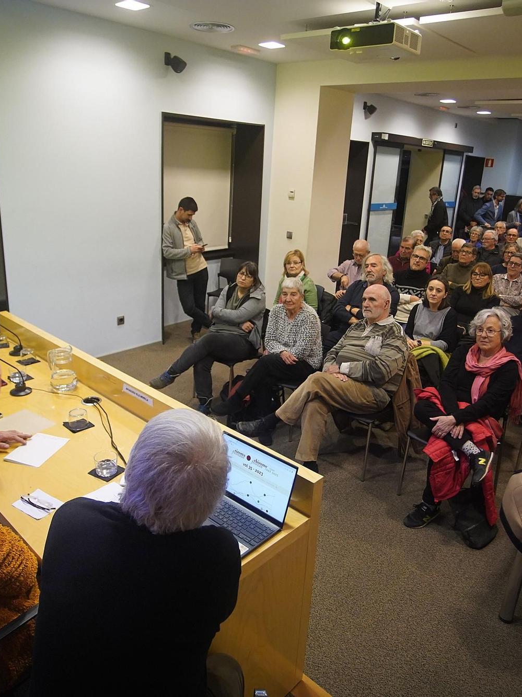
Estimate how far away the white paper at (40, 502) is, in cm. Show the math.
Endpoints: (12, 504), (63, 502)
Physical size ≈ 15.8 cm
Size in the image = sqrt((63 - 12)^2 + (504 - 502)^2) = 51 px
Focal length ≈ 540 px
Distance from the camera = focal length * physical size / size in the image = 540 * 15.8 / 51 = 167.3 cm
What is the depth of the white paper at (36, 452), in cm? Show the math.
Endpoints: (4, 459), (68, 439)
Physical size ≈ 24.6 cm
Size in the image = sqrt((68 - 4)^2 + (459 - 439)^2) = 67 px
Distance from the camera = focal length * physical size / size in the image = 540 * 24.6 / 67 = 198.3 cm
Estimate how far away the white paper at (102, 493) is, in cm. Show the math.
Endpoints: (83, 496), (124, 479)
Physical size ≈ 14.2 cm
Size in the image = sqrt((124 - 83)^2 + (496 - 479)^2) = 44 px
Distance from the camera = focal length * physical size / size in the image = 540 * 14.2 / 44 = 174.3 cm
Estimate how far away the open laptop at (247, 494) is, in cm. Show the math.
Endpoints: (266, 450), (241, 556)
Physical size ≈ 32.7 cm
Size in the image = sqrt((266 - 241)^2 + (556 - 450)^2) = 109 px
Distance from the camera = focal length * physical size / size in the image = 540 * 32.7 / 109 = 162.0 cm
